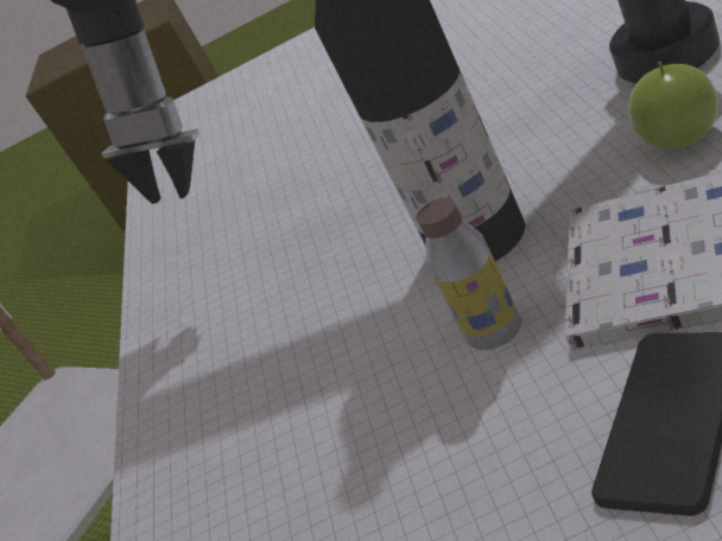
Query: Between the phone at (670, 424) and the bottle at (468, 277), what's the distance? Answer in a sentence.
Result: The distance from the phone at (670, 424) to the bottle at (468, 277) is 17.7 cm.
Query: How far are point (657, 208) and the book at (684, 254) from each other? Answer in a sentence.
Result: The direct distance between point (657, 208) and the book at (684, 254) works out to 6.7 cm.
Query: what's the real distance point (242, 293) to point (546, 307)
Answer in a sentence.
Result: The distance of point (242, 293) from point (546, 307) is about 33.9 cm.
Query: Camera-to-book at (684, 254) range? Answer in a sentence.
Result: In camera coordinates, the book at (684, 254) has a depth of 68.6 cm.
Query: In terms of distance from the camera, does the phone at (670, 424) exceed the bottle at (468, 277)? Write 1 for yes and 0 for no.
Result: 0
